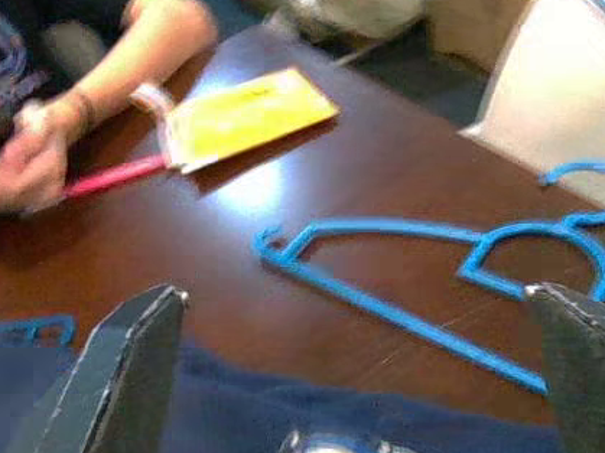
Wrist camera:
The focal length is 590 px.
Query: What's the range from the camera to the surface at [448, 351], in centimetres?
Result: approx. 32.7 cm
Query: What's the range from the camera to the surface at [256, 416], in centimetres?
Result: approx. 27.3 cm
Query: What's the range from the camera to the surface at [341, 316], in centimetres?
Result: approx. 36.4 cm
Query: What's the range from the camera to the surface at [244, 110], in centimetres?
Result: approx. 55.6 cm
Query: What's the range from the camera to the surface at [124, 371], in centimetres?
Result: approx. 8.1 cm
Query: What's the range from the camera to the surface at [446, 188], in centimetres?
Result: approx. 42.8 cm
